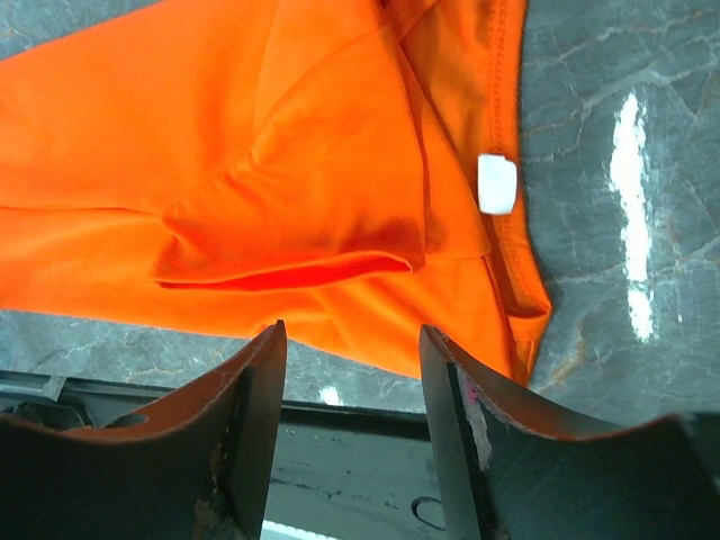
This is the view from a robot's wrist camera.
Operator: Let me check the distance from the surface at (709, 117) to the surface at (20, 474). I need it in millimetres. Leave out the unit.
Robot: 220
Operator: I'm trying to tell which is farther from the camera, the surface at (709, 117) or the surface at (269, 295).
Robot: surface at (269, 295)
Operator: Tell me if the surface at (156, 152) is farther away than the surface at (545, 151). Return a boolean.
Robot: true
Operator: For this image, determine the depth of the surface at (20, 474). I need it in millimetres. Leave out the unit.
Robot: 37
